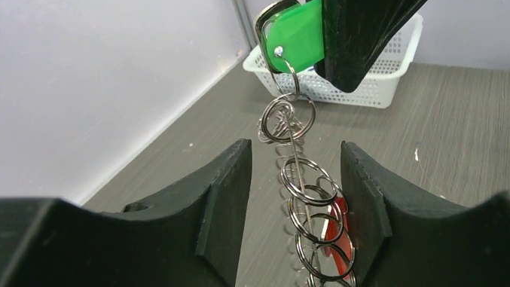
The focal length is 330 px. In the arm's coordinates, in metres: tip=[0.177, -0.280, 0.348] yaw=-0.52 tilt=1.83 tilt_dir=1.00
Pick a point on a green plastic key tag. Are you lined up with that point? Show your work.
Green plastic key tag: pixel (294, 34)
Spot straight below the gripper: below the picture
Offset right in the picture ≈ 0.013 m
Offset up in the picture ≈ -0.007 m (as if seen from straight overhead; perspective puts the point's pixel above the landing spot)
Picture right, in the arm's axes = (cos(yaw), sin(yaw)) = (cos(-0.52), sin(-0.52)) = (0.868, -0.497)
Picture up, in the arm's axes = (-sin(yaw), cos(yaw)) = (0.497, 0.868)
Move = offset right × picture right + offset up × picture up = 0.013 × (0.868, -0.497) + (-0.007) × (0.497, 0.868) = (0.008, -0.013) m
Target = tip + move = (0.177, -0.280) + (0.008, -0.013) = (0.185, -0.293) m
Distance to move = √(0.008² + (-0.013)²) = 0.015 m
Lined up (within 0.02 m)? 0.015 < 0.02, so yes
